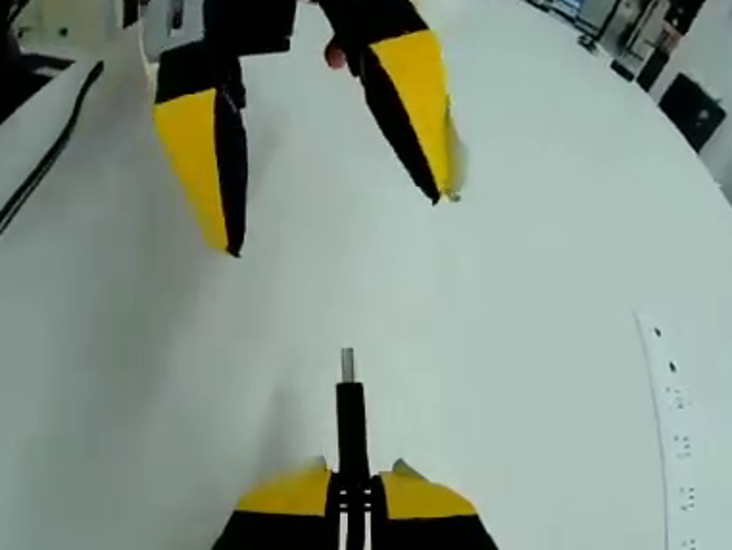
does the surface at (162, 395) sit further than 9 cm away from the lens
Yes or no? Yes.
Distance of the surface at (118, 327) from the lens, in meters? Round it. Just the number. 0.17
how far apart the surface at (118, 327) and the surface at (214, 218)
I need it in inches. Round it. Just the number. 5
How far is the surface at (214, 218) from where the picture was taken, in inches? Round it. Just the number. 4
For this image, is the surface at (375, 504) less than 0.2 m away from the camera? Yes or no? Yes.
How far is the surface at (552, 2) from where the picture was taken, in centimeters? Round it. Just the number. 558
